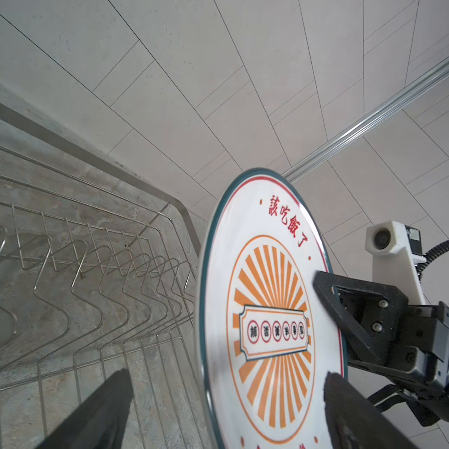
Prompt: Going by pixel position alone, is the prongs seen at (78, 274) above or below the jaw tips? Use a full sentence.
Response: In the image, the prongs seen at (78, 274) is above the jaw tips.

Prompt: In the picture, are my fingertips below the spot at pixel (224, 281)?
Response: Yes.

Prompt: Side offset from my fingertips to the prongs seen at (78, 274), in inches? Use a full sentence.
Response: Measured left/right from the fingertips, the prongs seen at (78, 274) sits 7.3 inches to the left.

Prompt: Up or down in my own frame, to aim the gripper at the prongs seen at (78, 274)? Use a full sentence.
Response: To aim directly at the prongs seen at (78, 274), the end effector must shift, in its own frame, down.

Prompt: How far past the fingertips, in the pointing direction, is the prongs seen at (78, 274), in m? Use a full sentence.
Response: Along the gripper's pointing direction, the prongs seen at (78, 274) lies ahead of the fingertips by 0.193 meters.

